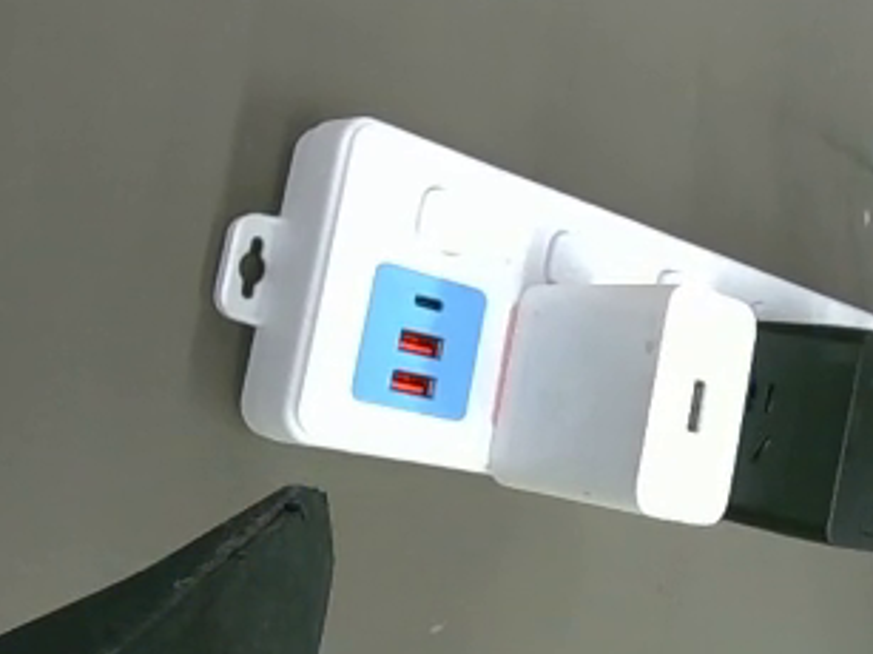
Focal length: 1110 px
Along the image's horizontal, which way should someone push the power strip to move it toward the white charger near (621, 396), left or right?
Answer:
Right.
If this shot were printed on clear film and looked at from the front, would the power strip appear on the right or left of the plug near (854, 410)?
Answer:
Left.
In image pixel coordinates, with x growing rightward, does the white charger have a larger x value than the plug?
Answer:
No.
